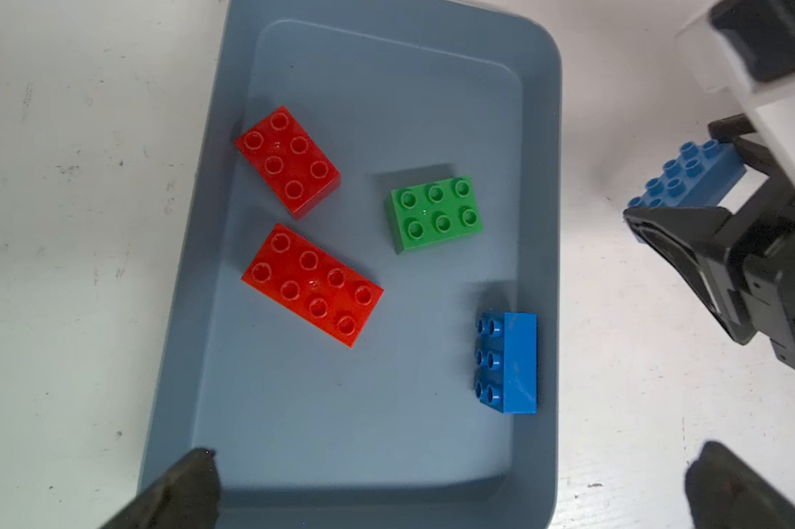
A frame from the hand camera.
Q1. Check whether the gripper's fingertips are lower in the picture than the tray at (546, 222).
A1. Yep

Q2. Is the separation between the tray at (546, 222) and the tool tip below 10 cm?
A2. Nope

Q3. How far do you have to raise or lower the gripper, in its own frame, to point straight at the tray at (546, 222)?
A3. Down by 5.1 cm

